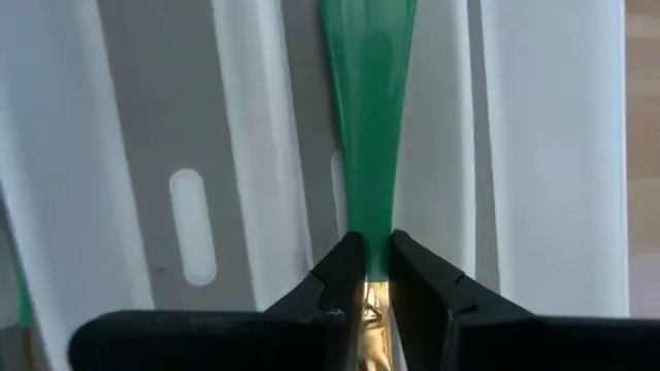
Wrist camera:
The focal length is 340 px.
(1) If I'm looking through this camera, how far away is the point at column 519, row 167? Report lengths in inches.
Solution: approx. 6.0 in
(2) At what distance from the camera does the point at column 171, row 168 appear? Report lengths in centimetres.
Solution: approx. 11.7 cm
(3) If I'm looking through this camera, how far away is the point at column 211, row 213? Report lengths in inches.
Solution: approx. 4.8 in
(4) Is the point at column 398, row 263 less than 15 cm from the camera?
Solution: yes
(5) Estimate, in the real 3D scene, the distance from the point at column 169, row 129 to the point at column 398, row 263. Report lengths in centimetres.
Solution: approx. 8.9 cm
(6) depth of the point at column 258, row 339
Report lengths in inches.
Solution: approx. 1.4 in
